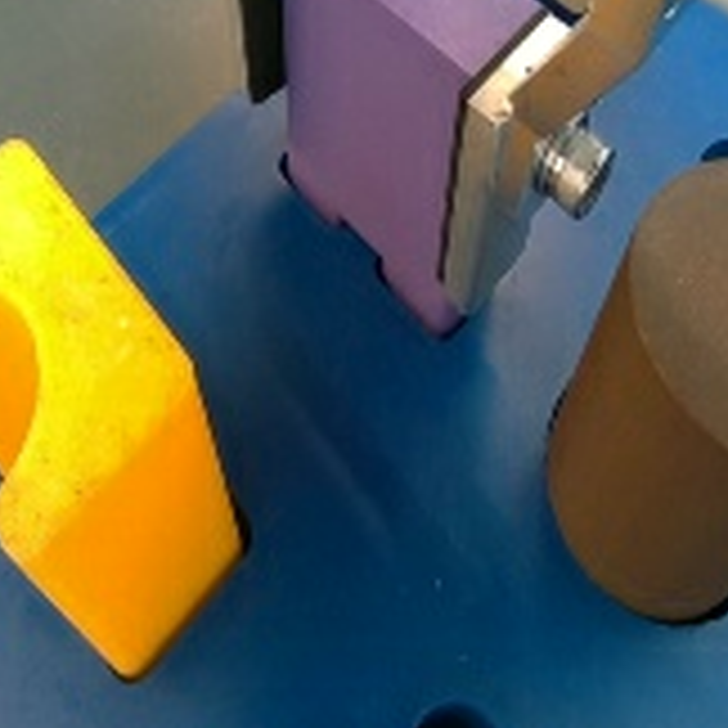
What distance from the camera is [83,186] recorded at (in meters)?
0.23

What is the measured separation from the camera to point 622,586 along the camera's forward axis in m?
0.13

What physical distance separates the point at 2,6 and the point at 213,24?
8.6 cm

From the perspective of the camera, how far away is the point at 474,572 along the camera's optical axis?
5.50 inches

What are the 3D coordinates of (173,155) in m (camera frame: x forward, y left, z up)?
(0.174, 0.049, 0.040)

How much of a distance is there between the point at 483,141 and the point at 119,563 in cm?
7.5

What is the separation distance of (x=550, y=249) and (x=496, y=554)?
5.9 cm

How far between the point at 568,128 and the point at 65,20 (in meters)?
0.22

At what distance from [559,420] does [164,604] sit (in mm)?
77

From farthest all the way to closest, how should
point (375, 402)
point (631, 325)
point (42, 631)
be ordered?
1. point (375, 402)
2. point (42, 631)
3. point (631, 325)

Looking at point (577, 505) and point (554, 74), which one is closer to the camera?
point (554, 74)

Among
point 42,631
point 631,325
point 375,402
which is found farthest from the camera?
point 375,402

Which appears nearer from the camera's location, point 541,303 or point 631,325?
point 631,325

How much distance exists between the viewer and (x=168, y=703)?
0.420 feet

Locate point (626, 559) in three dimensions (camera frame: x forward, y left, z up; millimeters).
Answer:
(126, -46, -25)

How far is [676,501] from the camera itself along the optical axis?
108mm

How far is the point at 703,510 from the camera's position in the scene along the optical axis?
0.346ft

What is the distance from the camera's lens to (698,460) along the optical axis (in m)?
0.10

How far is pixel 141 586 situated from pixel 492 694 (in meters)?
0.06

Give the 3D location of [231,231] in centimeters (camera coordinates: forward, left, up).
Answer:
(16.7, 3.2, 2.4)

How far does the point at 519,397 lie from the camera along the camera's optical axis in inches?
6.07

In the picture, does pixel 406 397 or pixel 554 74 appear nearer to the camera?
pixel 554 74

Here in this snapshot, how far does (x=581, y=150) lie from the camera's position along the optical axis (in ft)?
0.36
